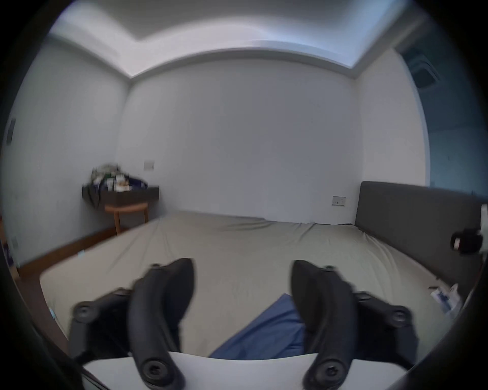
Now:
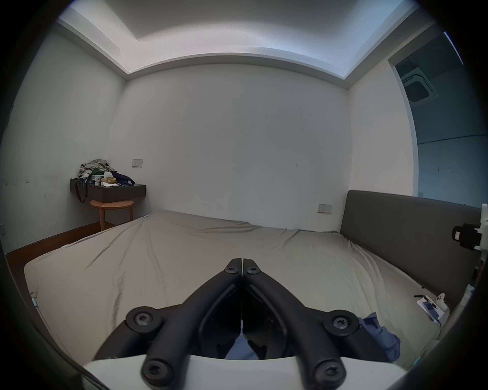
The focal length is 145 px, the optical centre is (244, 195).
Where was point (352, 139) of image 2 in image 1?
[362, 129]
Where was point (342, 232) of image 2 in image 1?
[357, 225]
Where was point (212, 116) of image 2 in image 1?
[221, 114]
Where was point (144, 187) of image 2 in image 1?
[157, 189]
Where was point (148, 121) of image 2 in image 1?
[156, 123]
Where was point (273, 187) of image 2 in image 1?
[286, 181]
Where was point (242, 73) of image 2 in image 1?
[247, 69]
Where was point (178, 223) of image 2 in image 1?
[194, 222]
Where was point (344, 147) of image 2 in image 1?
[355, 138]
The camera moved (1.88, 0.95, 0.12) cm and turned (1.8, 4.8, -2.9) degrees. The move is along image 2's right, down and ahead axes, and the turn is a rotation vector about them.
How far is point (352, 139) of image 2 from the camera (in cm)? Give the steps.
Same point in image 1: (362, 129)
Lens distortion: too large to triangulate
Estimated depth ≈ 130.8 cm
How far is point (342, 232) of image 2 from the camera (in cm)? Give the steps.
Same point in image 1: (357, 225)
Lens distortion: too large to triangulate
Estimated depth ≈ 132.2 cm
